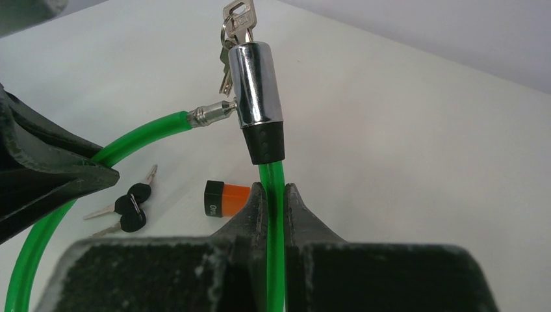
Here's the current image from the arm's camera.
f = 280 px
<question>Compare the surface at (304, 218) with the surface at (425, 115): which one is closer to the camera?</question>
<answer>The surface at (304, 218).</answer>
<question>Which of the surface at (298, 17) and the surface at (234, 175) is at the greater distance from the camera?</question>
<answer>The surface at (298, 17).</answer>
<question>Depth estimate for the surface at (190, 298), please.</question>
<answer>3.2 centimetres.</answer>
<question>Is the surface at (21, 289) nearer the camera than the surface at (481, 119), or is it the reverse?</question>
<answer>The surface at (21, 289).</answer>
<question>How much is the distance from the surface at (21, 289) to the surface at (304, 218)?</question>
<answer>18.7 centimetres.</answer>
